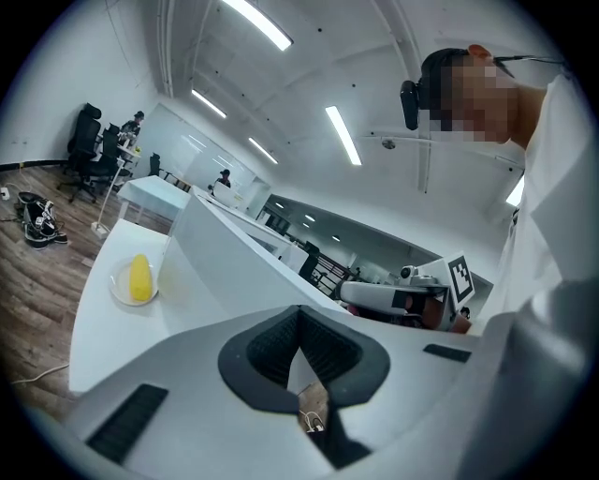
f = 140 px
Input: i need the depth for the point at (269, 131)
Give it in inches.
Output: about 159.4 in
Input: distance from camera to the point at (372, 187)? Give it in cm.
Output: about 330.0 cm
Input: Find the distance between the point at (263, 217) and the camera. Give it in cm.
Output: about 400.5 cm
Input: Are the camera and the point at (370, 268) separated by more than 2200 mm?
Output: yes
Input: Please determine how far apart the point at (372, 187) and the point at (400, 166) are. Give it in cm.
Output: about 87.2 cm
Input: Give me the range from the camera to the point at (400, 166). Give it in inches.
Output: about 100.6 in
